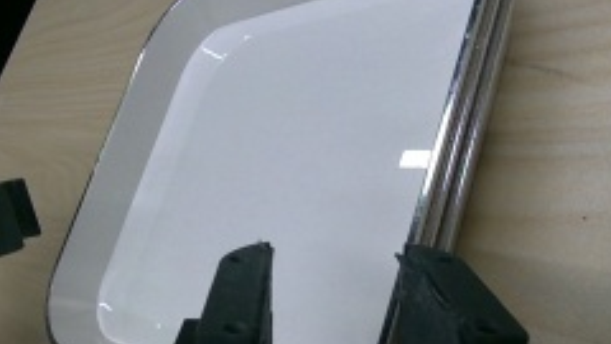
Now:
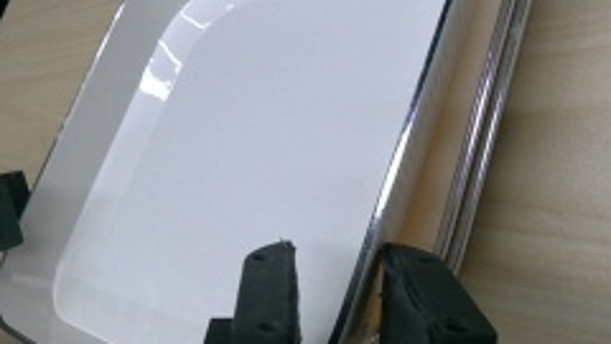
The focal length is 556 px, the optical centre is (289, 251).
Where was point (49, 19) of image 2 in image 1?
[58, 62]
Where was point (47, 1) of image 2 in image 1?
[56, 44]
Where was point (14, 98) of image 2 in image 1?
[20, 139]
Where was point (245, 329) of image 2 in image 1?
on the gripper
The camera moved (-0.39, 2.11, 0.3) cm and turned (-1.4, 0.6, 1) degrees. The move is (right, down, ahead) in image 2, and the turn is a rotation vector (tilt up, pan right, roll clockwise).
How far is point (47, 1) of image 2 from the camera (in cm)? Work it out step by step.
Match in image 1: (56, 44)
Lens distortion: small
With the camera's turn undone = (56, 44) rotated by (1.4, -0.6, -1) degrees = (43, 32)
Shift in y = 32 − 1 = 31 px
Pixels from centre = 32 − 251 = -219 px
Depth = (focal length × move down − pixels from centre × move ahead) / shift = (556 × 2.11 − (-219) × 0.3) / 31 = (1173.16 − (-65.7)) / 31 = 1238.86 / 31 = 40.0 cm
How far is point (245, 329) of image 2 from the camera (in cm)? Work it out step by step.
Match in image 1: it moves with the camera, so can't triangulate
Depth ≈ 7.3 cm
